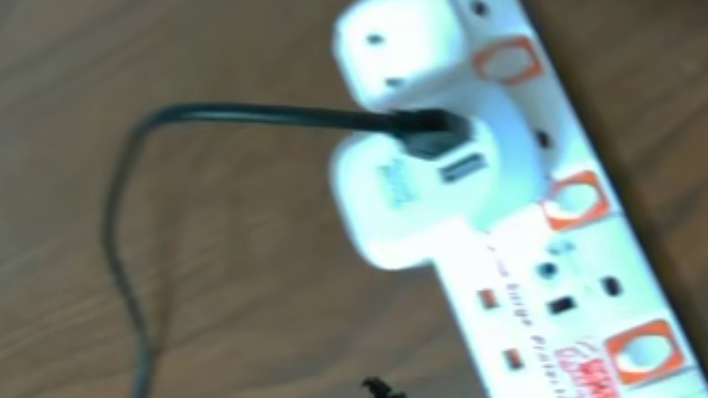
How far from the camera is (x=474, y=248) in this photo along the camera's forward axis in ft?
0.820

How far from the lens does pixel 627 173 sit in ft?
0.838

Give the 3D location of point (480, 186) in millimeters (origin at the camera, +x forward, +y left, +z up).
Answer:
(217, -39, 4)

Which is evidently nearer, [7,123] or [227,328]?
[227,328]

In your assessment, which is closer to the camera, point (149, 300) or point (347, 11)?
point (347, 11)

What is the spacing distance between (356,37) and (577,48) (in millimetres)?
83

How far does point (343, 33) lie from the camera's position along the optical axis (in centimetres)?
27.4

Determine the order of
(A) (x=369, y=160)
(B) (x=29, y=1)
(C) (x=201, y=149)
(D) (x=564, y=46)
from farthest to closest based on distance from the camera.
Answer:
(B) (x=29, y=1) > (C) (x=201, y=149) > (D) (x=564, y=46) > (A) (x=369, y=160)

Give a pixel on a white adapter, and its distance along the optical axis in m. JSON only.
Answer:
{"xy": [416, 181], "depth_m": 0.226}

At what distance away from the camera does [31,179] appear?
373mm

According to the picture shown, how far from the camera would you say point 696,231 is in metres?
0.246

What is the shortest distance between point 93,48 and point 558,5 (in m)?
0.233

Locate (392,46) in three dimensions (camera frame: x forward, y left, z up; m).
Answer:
(0.263, -0.014, 0.057)

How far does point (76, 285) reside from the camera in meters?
0.356

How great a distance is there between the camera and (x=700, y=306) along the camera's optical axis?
0.797 ft

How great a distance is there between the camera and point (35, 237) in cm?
36.9

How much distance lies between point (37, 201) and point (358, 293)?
0.638 ft
